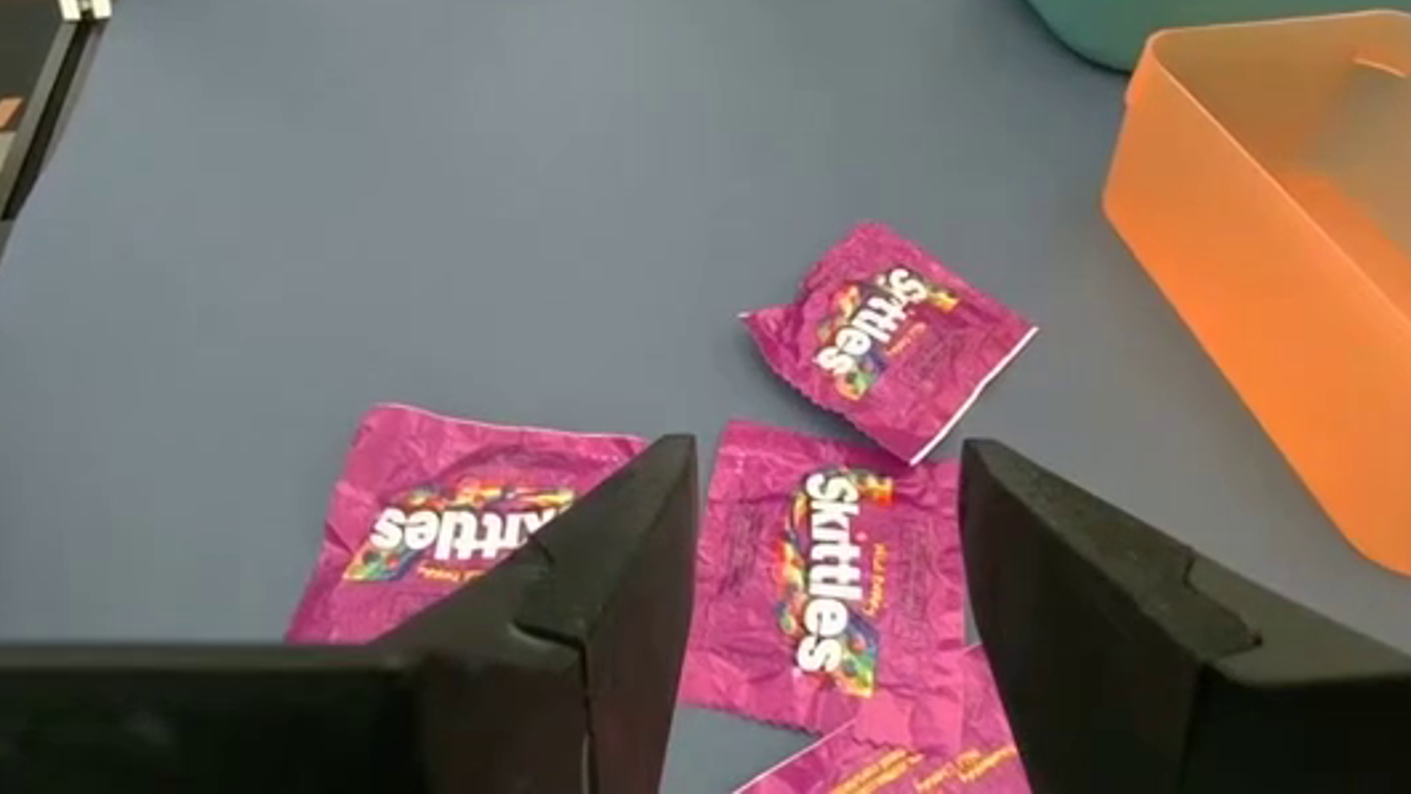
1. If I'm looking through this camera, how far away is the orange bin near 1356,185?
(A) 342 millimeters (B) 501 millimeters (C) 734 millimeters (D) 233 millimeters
(A) 342 millimeters
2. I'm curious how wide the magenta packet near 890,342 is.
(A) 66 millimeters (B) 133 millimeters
(A) 66 millimeters
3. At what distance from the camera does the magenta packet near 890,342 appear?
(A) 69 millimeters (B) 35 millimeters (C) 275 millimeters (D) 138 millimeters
(C) 275 millimeters
